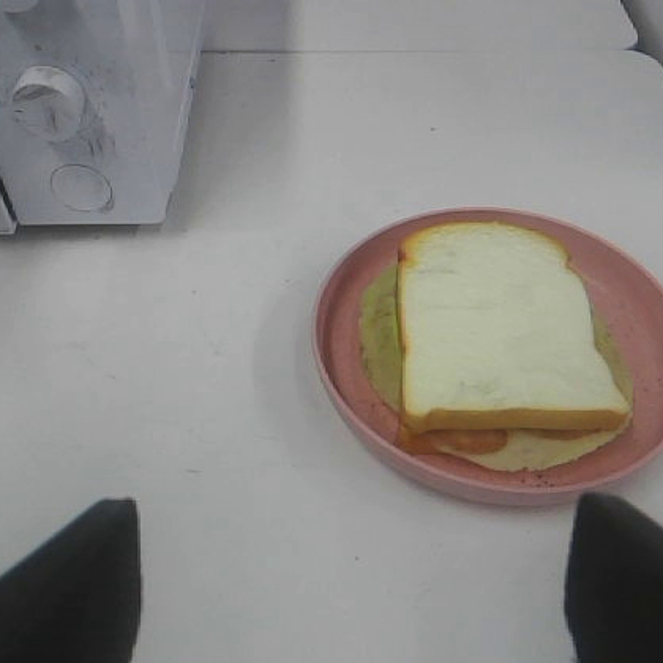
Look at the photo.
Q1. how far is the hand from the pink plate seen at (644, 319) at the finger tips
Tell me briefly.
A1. 38.3cm in a straight line.

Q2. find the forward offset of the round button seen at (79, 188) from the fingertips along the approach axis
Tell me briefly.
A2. Estimated 39.1cm.

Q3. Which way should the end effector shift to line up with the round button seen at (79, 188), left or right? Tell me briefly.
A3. Left!

